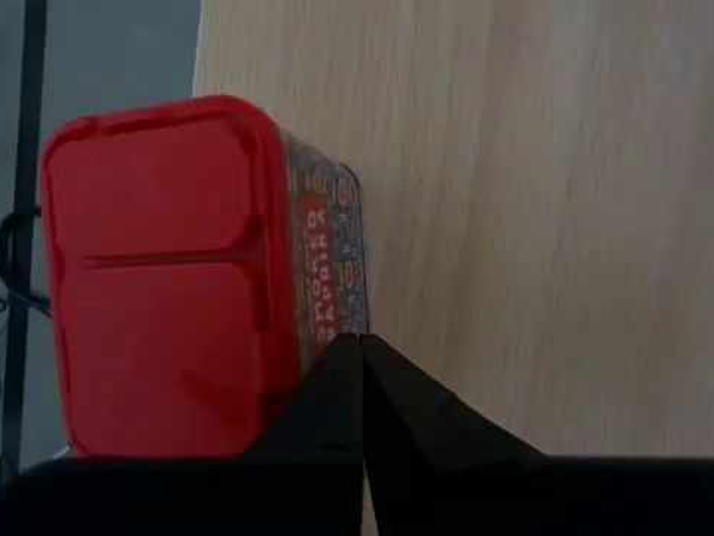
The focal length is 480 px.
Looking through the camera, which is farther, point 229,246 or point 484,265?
point 484,265

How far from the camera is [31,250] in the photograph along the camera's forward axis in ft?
4.162

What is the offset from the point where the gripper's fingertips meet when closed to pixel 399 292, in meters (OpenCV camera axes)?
(0.011, -0.013, 0.038)

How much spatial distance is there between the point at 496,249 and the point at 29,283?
1489mm

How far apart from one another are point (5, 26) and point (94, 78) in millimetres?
332

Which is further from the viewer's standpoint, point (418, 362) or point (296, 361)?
point (418, 362)

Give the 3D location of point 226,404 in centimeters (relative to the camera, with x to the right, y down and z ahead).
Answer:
(-2.5, 2.6, 8.8)

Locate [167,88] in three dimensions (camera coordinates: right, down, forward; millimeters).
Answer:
(-473, -446, 1162)

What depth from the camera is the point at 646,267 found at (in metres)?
0.136

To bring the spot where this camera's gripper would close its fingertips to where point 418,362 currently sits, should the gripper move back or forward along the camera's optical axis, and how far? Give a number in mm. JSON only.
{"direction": "forward", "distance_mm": 39}

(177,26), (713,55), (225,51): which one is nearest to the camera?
(713,55)

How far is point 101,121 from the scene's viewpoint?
9.0 centimetres

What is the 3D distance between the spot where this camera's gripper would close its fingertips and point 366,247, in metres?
0.047

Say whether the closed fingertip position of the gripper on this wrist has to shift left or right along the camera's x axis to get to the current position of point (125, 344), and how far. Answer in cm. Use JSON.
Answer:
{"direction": "left", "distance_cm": 4.7}

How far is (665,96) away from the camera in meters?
0.133

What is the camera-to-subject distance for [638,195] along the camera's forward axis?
0.135m

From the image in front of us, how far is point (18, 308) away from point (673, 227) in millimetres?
1568

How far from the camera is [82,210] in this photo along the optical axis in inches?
3.61

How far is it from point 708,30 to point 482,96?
56mm

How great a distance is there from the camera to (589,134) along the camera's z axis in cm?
13.7

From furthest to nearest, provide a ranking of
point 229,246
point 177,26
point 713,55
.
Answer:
point 177,26 → point 713,55 → point 229,246

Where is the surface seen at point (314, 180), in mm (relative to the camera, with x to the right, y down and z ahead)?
(-10, -19, 106)

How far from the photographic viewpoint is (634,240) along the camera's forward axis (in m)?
0.136

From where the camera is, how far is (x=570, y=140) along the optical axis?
0.138m

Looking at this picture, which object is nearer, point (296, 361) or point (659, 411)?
point (296, 361)

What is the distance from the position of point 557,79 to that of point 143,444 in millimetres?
138

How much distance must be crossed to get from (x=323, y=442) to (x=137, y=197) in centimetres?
5.9
